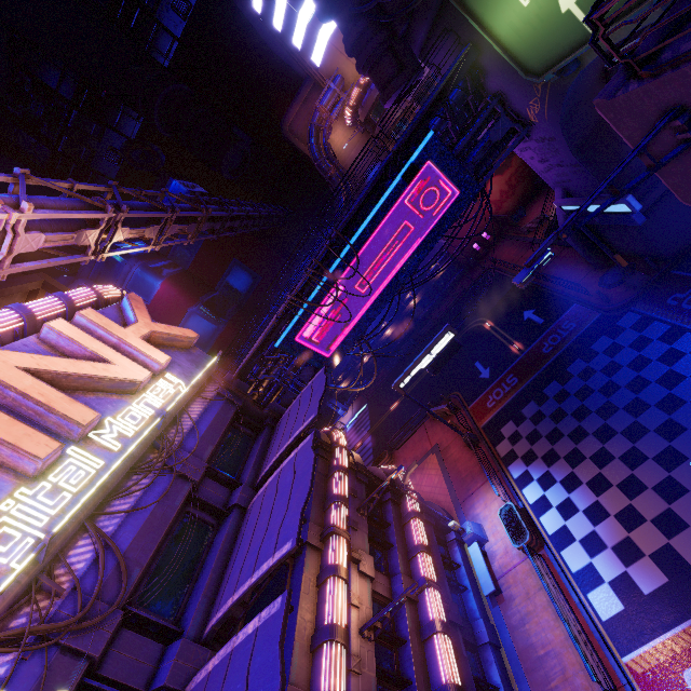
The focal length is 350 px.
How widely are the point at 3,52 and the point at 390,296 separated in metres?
74.8

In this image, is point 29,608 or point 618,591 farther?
point 618,591

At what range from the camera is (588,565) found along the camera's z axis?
46.2ft

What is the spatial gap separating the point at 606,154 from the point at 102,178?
75.8 m

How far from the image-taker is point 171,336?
1462 cm

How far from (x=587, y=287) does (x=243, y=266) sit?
151 feet

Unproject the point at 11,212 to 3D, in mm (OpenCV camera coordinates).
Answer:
(-9831, -3923, 10164)

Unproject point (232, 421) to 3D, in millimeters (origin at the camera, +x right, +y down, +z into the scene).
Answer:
(-5296, 3573, 16219)

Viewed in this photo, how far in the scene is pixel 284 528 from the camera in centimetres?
809

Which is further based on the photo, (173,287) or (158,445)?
(173,287)

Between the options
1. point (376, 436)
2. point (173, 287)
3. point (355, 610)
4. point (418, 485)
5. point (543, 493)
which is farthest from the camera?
point (173, 287)

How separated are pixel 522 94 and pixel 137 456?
21.9 meters

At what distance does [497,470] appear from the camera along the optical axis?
2064 centimetres

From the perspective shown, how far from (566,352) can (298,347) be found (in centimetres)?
1687

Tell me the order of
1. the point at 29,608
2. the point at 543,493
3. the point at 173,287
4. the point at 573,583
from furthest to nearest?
1. the point at 173,287
2. the point at 543,493
3. the point at 573,583
4. the point at 29,608

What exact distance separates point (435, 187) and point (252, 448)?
16.0 m

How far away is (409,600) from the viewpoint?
13758mm

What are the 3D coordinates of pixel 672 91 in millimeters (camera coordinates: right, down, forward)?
(4667, -3634, 4938)

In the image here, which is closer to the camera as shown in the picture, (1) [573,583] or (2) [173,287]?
(1) [573,583]

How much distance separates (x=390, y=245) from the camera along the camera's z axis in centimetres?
1933

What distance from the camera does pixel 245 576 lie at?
8.23 m

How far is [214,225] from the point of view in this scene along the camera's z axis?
27562 mm

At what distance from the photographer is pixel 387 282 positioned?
20.5 meters
